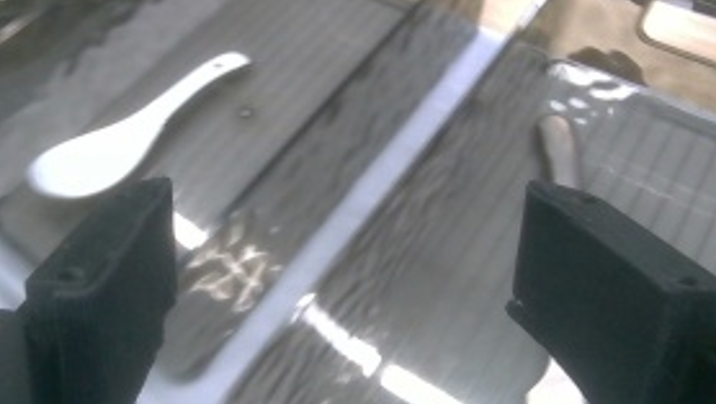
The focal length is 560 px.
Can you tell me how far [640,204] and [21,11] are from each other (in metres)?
0.339

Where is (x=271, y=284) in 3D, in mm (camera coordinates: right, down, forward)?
(-39, 37, 249)

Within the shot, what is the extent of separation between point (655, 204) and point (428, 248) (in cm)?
10.8

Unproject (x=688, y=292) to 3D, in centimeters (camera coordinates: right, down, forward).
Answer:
(3.9, 1.1, 7.1)

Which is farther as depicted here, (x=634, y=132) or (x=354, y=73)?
(x=634, y=132)

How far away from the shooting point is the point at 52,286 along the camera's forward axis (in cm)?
6.3

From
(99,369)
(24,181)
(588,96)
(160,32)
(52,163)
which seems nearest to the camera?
(99,369)

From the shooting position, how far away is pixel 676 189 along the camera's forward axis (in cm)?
27.8

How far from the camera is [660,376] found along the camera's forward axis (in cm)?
7.5

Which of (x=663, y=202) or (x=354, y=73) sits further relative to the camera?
(x=663, y=202)

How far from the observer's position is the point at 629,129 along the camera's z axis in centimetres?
29.6

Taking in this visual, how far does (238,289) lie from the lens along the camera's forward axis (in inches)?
8.73

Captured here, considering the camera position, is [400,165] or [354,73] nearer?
[354,73]

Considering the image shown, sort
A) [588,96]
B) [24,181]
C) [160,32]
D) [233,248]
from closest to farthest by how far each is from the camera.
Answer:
[233,248] < [24,181] < [588,96] < [160,32]

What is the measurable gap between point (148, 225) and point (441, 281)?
187mm

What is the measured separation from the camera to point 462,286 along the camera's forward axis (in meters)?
0.252

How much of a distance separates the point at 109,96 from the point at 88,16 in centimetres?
6.0

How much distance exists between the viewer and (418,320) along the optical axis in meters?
0.244

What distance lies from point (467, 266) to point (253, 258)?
3.81 inches

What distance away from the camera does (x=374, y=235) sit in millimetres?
189

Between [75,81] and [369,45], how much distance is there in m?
0.177

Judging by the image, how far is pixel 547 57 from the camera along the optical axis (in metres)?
0.307

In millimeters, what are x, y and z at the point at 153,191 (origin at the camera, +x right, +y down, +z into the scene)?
(-33, -2, 88)
